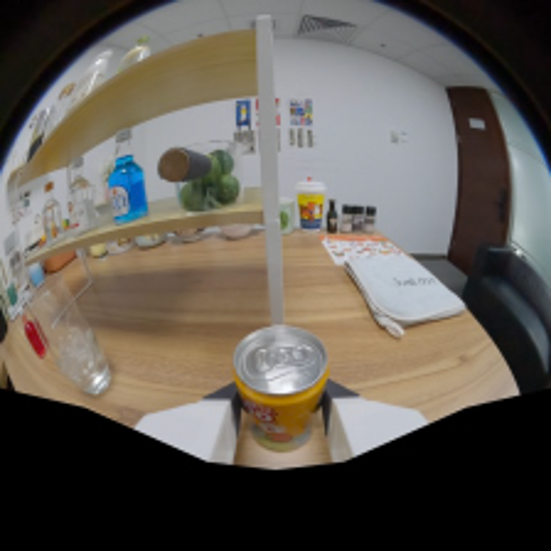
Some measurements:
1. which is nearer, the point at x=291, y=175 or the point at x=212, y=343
The point at x=212, y=343
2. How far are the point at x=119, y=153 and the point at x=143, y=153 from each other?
2131 mm
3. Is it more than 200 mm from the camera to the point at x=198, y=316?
Yes
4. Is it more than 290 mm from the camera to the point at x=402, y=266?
Yes
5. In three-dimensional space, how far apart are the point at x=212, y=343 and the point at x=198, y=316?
64 mm
